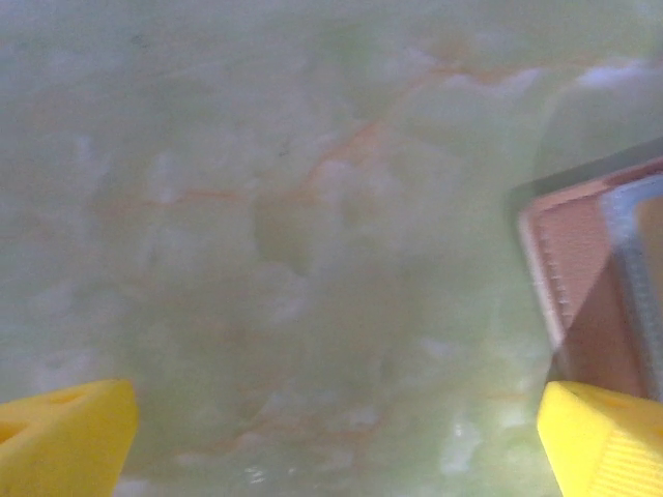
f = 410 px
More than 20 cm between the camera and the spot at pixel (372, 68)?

no

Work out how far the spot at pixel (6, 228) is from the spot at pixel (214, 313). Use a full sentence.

Between the spot at pixel (6, 228) and the spot at pixel (214, 313), the distance is 5.4 cm.

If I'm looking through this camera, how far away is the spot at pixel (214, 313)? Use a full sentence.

The depth at the spot at pixel (214, 313) is 9.6 cm.

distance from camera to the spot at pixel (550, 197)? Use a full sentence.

The spot at pixel (550, 197) lies at roughly 9.3 cm from the camera.

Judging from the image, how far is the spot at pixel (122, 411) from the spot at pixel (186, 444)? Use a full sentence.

The real-world distance between the spot at pixel (122, 411) and the spot at pixel (186, 444) is approximately 1.8 cm.

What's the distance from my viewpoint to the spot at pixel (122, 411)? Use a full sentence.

Judging by eye, the spot at pixel (122, 411) is 8.9 cm from the camera.

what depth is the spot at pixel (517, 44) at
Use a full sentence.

The spot at pixel (517, 44) lies at roughly 9.3 cm from the camera.

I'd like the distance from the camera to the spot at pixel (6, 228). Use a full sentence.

The distance from the camera to the spot at pixel (6, 228) is 9.7 cm.

